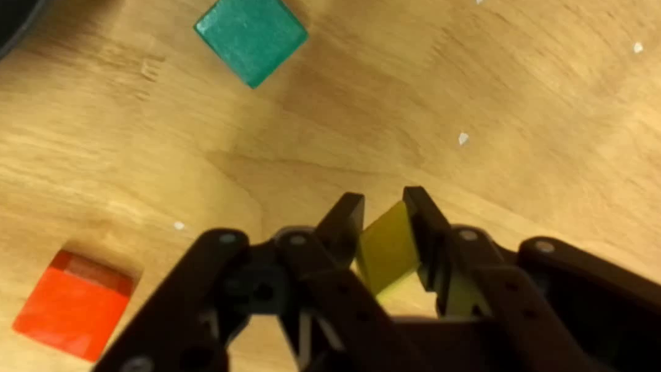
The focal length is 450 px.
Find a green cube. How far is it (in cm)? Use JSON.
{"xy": [251, 27], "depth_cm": 17.8}
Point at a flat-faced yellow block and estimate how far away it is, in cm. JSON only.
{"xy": [390, 255], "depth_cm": 15.2}
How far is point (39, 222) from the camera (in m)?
0.221
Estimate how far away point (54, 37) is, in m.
0.190
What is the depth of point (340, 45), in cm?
21.0
